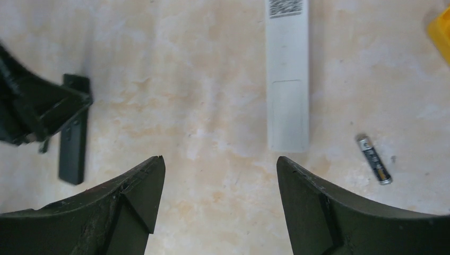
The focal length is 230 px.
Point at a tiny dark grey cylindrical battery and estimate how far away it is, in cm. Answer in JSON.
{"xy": [366, 146], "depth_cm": 19.2}
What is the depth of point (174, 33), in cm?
25.0
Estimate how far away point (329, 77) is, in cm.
20.1
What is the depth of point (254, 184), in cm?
23.6
